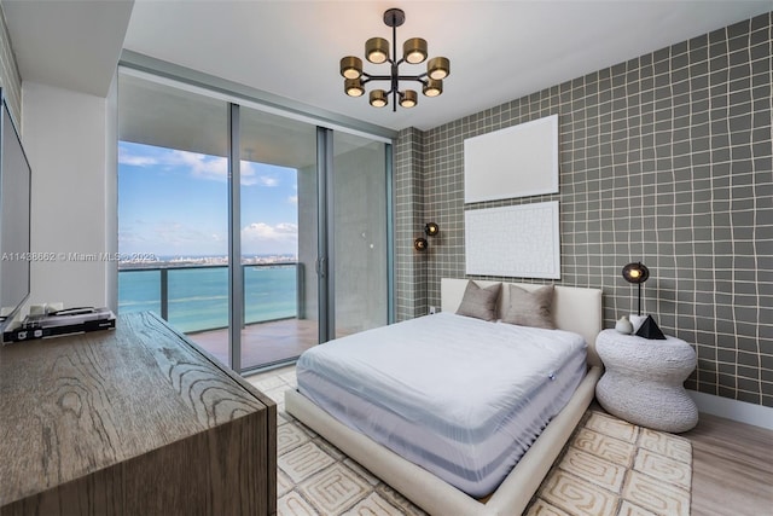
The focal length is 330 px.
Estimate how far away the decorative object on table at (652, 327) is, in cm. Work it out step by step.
Opposite edges: (635, 333), (663, 333)
True size ≈ 21.2 cm
Size in the image = 663 - 635 = 28 px
Depth = focal length × true size / size in the image = 330 × 21.2 / 28 = 249.9 cm
